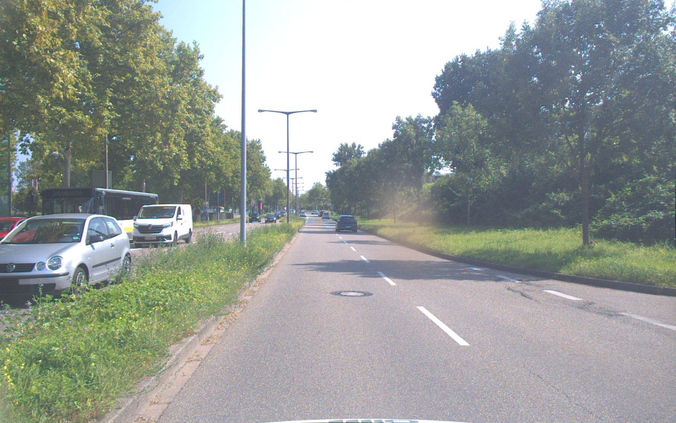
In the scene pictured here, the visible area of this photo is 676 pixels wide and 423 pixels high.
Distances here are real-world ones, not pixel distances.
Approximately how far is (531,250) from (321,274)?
360 inches

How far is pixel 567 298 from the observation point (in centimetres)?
1095

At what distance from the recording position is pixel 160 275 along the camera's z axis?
9.13 meters

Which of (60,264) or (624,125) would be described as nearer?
(60,264)

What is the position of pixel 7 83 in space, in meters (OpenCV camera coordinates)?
(-16.16, -5.70, 27.37)

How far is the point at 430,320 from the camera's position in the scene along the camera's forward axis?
324 inches

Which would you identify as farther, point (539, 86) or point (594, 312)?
point (539, 86)

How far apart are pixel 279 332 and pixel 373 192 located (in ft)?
227

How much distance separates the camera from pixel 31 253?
29.9 feet

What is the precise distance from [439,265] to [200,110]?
32965mm

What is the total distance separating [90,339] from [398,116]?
45116 mm

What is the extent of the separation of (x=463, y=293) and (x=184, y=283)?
18.2ft

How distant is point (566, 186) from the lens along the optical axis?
3146 centimetres

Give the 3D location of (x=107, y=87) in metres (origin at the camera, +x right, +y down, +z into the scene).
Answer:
(-12.30, -5.98, 29.69)

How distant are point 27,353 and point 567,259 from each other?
13.9 metres

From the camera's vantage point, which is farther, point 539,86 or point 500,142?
point 500,142

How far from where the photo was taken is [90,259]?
10.1m

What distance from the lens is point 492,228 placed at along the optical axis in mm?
31372

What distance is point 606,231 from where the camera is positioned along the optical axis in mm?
21600

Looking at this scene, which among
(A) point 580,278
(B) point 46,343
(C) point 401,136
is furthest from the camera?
(C) point 401,136

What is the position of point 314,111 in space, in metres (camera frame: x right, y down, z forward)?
(-2.60, -8.18, 50.85)

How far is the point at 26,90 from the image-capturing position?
2693 centimetres

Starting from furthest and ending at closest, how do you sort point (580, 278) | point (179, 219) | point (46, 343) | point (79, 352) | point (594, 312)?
point (179, 219), point (580, 278), point (594, 312), point (46, 343), point (79, 352)
